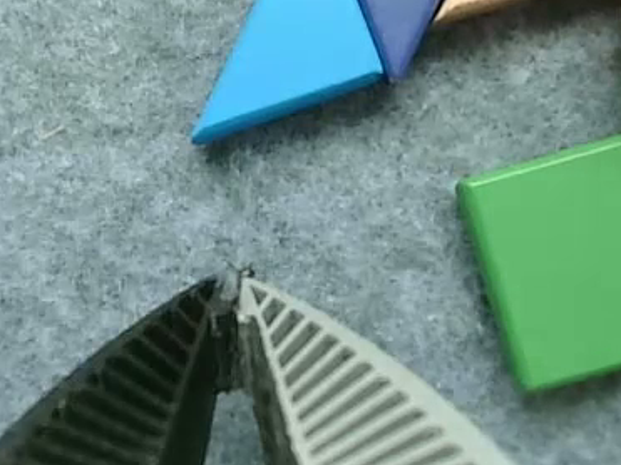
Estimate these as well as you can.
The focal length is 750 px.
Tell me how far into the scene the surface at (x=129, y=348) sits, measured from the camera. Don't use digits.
Eleven centimetres
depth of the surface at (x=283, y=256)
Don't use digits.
Thirteen centimetres
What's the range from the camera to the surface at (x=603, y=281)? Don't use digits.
Twelve centimetres
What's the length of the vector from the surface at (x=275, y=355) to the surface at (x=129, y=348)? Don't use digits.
Two centimetres
